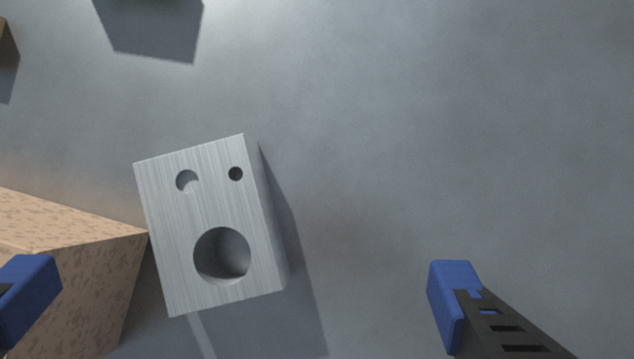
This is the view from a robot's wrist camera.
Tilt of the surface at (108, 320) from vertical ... 0°
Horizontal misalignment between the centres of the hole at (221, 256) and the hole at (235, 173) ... 45 mm
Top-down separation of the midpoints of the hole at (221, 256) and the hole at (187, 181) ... 45 mm
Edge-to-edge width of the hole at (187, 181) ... 13 mm
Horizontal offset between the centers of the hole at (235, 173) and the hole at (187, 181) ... 27 mm
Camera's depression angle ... 86°
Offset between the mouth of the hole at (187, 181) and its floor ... 5 mm
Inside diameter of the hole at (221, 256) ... 32 mm
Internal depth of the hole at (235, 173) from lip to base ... 14 mm
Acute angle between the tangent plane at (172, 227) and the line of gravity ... 90°
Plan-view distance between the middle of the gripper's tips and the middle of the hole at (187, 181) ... 67 mm
